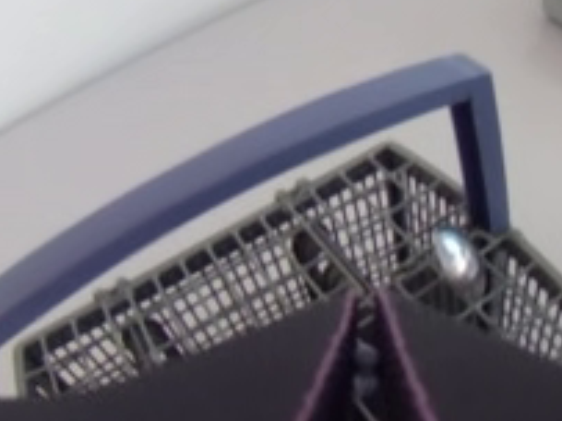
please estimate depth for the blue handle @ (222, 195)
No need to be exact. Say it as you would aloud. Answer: eighteen centimetres
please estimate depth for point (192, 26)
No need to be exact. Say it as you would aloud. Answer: seventy-one centimetres
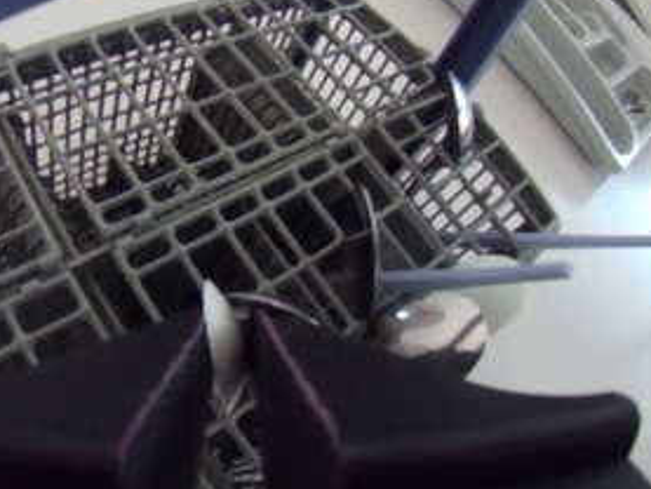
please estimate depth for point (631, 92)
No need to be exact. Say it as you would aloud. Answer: fifty-eight centimetres
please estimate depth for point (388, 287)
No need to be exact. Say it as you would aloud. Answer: fifteen centimetres
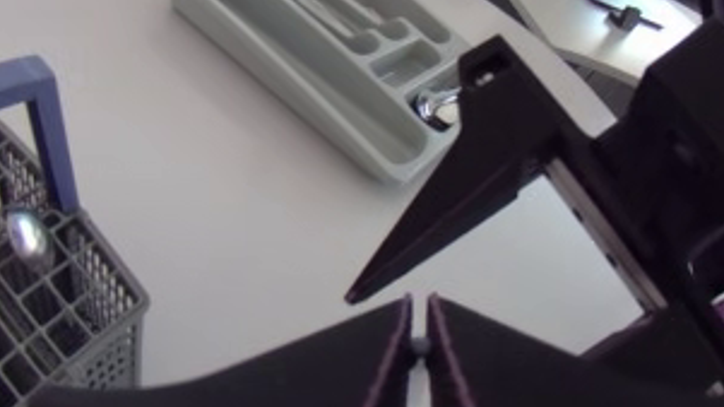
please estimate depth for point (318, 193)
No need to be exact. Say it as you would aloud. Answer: forty-eight centimetres
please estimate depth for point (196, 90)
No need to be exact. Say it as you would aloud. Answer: fifty centimetres
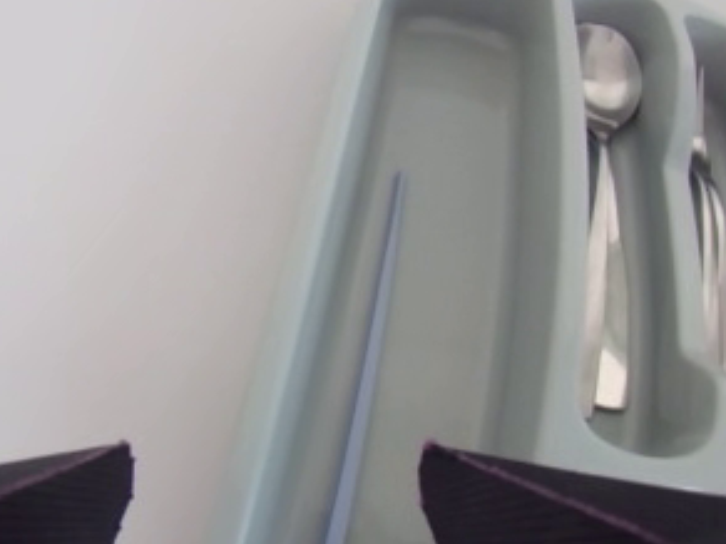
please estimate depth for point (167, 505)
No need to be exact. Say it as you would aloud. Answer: seventeen centimetres
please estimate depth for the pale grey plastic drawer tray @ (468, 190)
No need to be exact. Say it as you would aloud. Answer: twenty-four centimetres
